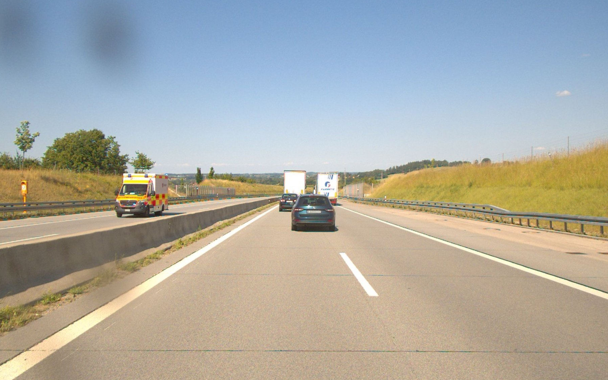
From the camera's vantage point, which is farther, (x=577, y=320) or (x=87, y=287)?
(x=87, y=287)

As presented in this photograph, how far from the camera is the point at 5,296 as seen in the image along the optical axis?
6.74 meters

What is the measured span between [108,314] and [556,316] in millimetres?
5673

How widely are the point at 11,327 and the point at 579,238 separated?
18840 mm

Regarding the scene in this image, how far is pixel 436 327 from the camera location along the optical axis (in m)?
6.29

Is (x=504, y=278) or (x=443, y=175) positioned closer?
(x=504, y=278)

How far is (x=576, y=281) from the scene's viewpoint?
977 cm

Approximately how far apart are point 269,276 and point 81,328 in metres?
4.25

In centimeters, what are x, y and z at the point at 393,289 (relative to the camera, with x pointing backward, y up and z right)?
(-873, -153, 144)

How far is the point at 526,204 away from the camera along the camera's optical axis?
1243 inches

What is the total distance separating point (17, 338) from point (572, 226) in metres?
22.7

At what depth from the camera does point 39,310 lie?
22.8 ft

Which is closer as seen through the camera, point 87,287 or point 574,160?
point 87,287

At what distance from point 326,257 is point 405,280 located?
3.52 m

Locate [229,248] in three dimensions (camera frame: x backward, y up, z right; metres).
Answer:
(-14.95, -1.54, -2.05)

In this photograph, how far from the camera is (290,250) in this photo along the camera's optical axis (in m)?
14.6

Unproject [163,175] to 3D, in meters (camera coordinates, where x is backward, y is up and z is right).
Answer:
(-39.25, 1.03, -10.11)

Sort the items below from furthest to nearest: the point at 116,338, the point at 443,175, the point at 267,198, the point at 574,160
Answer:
the point at 267,198, the point at 443,175, the point at 574,160, the point at 116,338

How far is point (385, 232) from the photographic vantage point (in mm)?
21738

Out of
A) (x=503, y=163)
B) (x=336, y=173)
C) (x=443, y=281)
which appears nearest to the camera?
(x=443, y=281)

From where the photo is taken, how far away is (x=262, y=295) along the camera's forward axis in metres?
8.18

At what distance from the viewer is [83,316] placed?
22.1 feet

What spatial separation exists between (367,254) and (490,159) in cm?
3796
